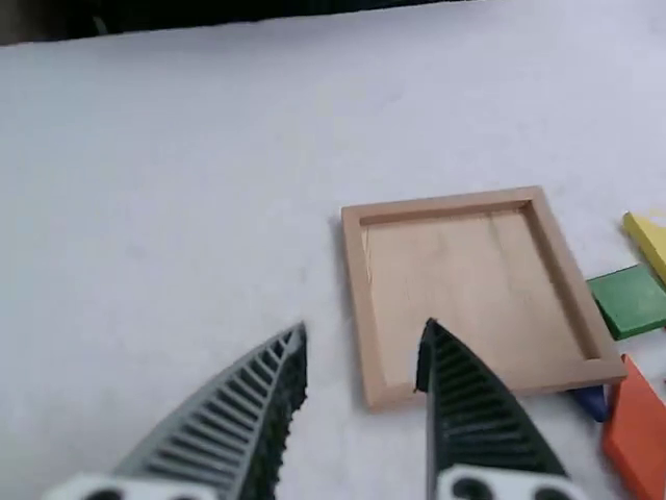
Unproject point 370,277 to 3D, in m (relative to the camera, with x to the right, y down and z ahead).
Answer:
(0.025, 0.017, 0.240)

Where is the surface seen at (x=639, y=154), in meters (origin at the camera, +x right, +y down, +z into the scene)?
(0.192, -0.054, 0.287)

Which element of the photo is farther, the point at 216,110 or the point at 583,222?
the point at 216,110

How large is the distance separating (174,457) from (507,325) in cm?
18.5

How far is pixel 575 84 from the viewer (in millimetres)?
324

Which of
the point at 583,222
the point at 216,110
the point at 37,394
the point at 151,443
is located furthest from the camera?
the point at 216,110

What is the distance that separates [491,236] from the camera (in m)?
0.26

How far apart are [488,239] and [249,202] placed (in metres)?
0.13

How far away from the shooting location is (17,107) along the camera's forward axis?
318 mm

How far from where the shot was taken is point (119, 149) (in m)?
0.30

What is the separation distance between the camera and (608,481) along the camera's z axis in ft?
0.63

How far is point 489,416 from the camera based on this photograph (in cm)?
9.4

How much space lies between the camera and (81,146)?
11.70 inches

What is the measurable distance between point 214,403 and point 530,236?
0.692 feet

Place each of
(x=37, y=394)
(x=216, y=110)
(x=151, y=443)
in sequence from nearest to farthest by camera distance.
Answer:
(x=151, y=443)
(x=37, y=394)
(x=216, y=110)

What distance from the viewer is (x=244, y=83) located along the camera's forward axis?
332mm

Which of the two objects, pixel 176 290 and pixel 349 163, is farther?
pixel 349 163

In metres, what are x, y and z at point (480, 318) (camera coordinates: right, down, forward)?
(0.077, 0.036, 0.231)

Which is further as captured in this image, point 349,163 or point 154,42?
point 154,42

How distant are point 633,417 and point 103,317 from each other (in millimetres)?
244

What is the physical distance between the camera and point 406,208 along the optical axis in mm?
260

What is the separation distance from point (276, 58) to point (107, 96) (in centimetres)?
12.0

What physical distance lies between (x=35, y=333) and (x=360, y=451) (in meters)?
0.16
